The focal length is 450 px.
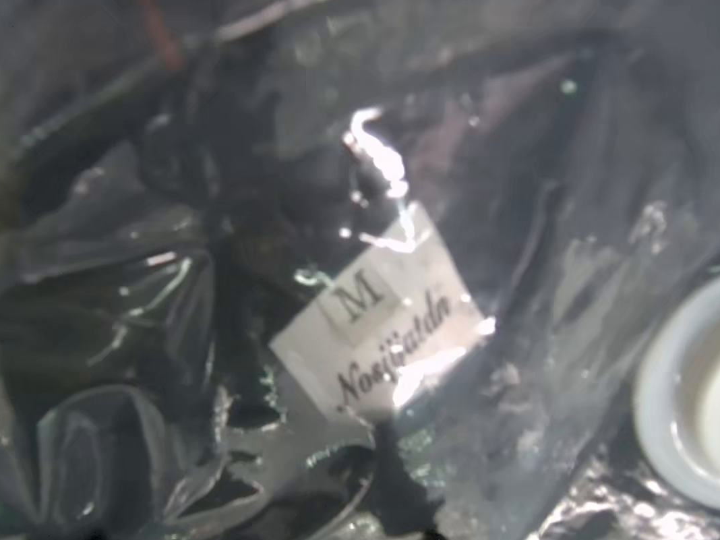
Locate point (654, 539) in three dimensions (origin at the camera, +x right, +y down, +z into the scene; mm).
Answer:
(81, 73, 148)

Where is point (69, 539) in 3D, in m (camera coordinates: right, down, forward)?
(-0.064, 0.056, 0.086)

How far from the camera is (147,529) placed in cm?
9.2

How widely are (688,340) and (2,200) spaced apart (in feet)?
0.51

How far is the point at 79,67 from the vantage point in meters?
0.07

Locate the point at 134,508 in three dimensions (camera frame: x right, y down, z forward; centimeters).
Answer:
(-5.0, 5.0, 9.0)

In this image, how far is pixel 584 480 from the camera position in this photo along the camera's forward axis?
13.6cm

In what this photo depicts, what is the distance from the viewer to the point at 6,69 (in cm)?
6.7

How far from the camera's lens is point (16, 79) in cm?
6.8

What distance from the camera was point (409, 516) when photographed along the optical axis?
11.8 cm

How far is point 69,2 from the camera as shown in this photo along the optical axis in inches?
2.71

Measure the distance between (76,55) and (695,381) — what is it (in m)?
0.16

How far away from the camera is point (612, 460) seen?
13.6 cm

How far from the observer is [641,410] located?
0.437ft
